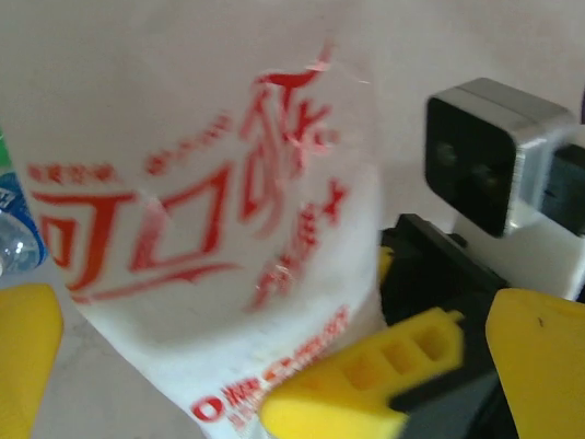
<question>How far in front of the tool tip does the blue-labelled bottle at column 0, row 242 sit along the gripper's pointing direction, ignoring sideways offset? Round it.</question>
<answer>15 cm.</answer>
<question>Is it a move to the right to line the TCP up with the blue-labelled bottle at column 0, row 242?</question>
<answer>No.</answer>
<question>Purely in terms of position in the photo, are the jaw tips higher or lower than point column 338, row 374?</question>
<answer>Higher.</answer>
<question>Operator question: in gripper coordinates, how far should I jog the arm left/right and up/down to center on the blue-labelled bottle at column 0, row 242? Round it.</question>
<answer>18 cm to the left; 10 cm down.</answer>
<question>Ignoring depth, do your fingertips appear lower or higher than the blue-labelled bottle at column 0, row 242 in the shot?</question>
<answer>Lower.</answer>
